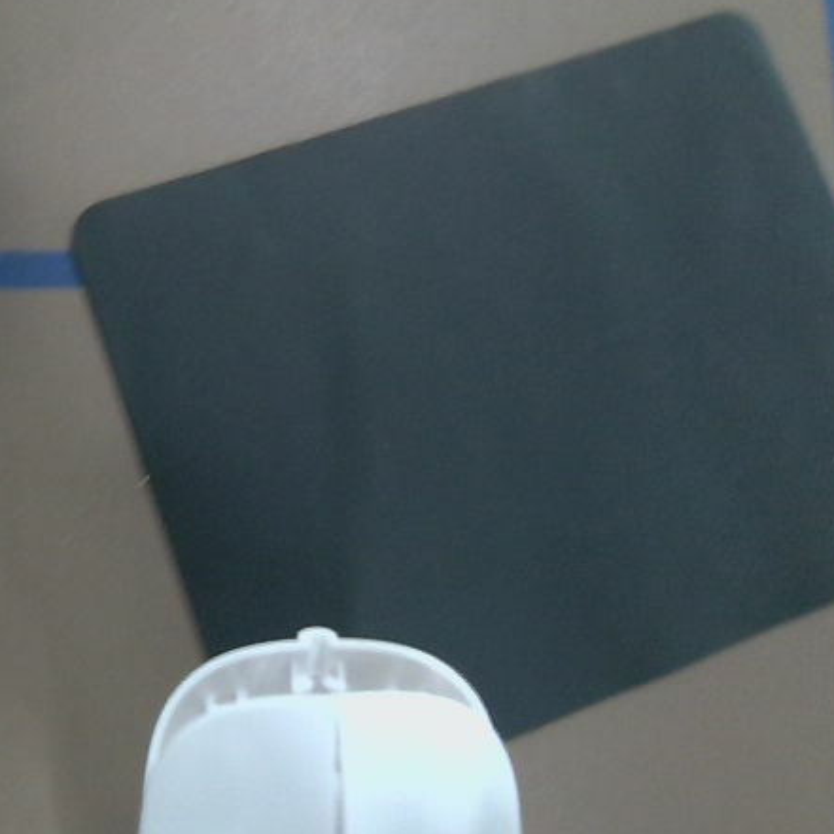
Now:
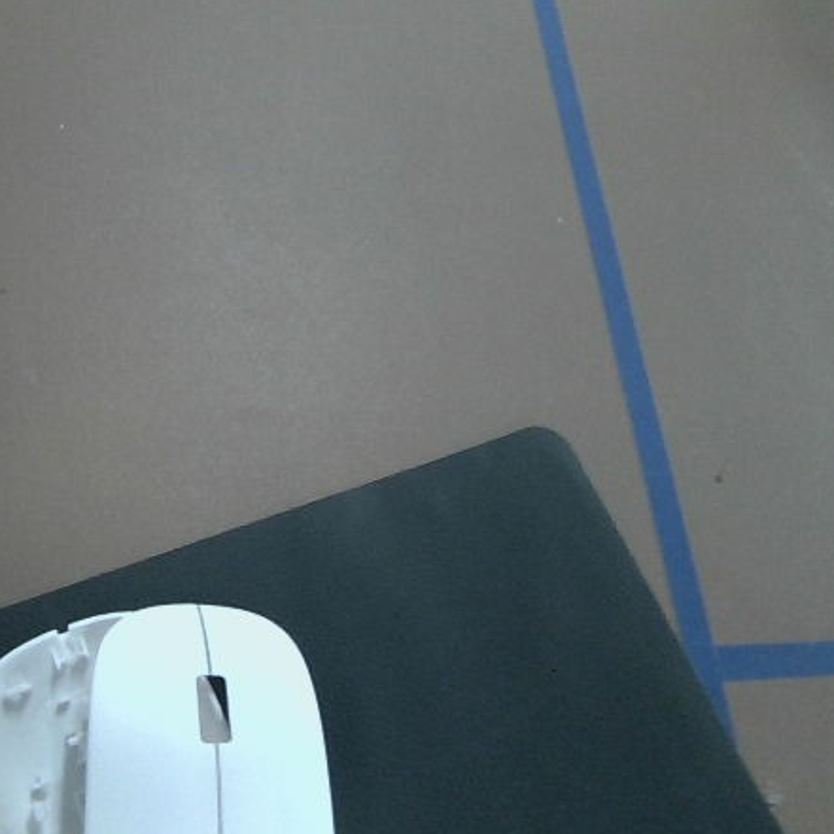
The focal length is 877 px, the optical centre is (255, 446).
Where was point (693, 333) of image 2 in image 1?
out of view
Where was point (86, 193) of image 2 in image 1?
out of view
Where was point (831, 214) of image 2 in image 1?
out of view
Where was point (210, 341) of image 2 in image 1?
out of view
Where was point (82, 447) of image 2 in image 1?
[250, 24]
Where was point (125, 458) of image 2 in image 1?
[295, 37]
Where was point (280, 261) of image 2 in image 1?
out of view
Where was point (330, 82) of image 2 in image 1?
out of view
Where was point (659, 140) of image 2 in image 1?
out of view
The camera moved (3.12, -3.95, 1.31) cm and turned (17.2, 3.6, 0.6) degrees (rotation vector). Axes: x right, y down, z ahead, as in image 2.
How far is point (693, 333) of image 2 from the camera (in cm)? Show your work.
In image 1: out of view, so can't triangulate
Depth ≈ 29.8 cm
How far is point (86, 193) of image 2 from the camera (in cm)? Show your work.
In image 1: out of view, so can't triangulate
Depth ≈ 28.3 cm
